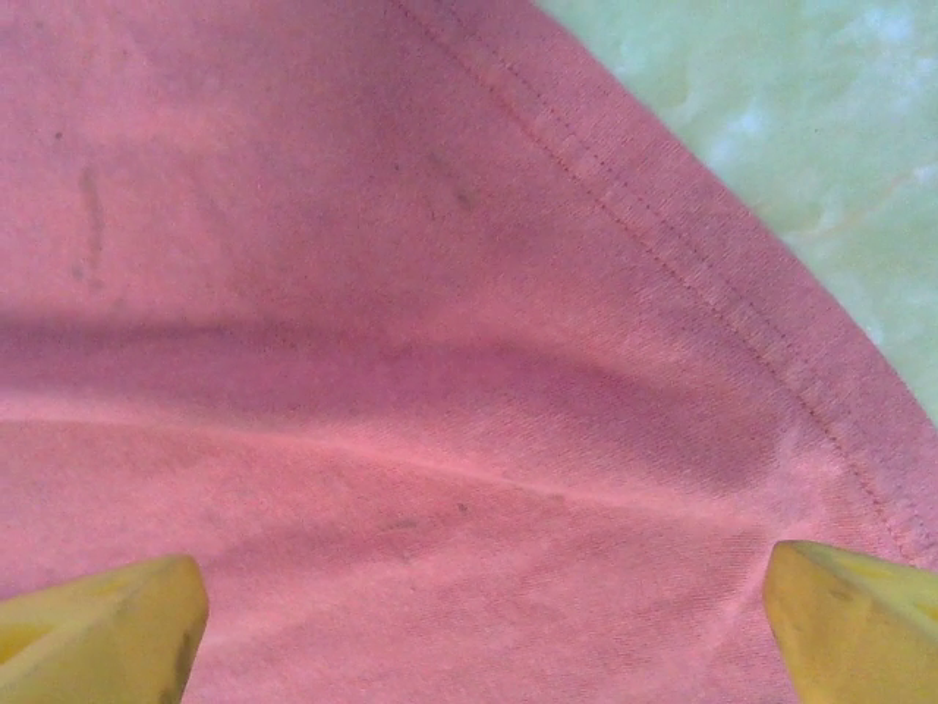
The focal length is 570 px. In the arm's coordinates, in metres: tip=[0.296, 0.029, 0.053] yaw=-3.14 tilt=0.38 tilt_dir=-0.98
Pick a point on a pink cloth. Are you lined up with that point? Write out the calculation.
Pink cloth: pixel (389, 326)
Going straight down, the gripper lands at: (521, 487)
Gap right in the picture ≈ -0.031 m
Gap up in the picture ≈ 0.038 m
Picture right, in the arm's axes = (cos(yaw), sin(yaw)) = (cos(-3.14), sin(-3.14)) = (-1.000, -0.002)
Picture up, in the arm's axes = (-sin(yaw), cos(yaw)) = (0.002, -1.000)
Move = gap right × picture right + gap up × picture up = -0.031 × (-1.000, -0.002) + 0.038 × (0.002, -1.000) = (0.031, -0.038) m
Target = tip + move = (0.296, 0.029) + (0.031, -0.038) = (0.327, -0.009) m
Distance to move = √(0.031² + (-0.038)²) = 0.049 m
Lined up (within 0.02 m)? 0.049 ≥ 0.02, so no
